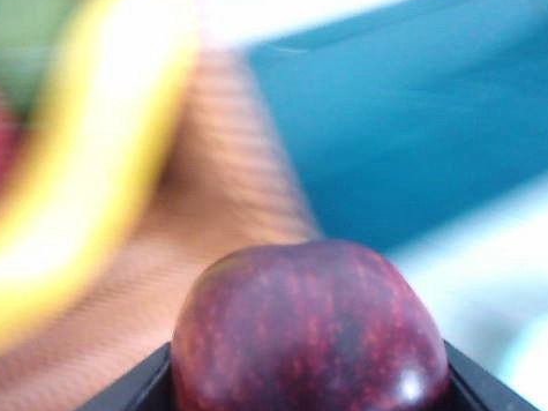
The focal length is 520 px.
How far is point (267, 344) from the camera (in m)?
0.09
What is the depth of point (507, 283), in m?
0.33
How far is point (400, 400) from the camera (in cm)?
8.5
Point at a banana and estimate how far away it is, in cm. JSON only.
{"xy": [79, 187], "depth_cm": 23.2}
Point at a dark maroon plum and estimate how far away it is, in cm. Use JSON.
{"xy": [312, 368], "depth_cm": 8.4}
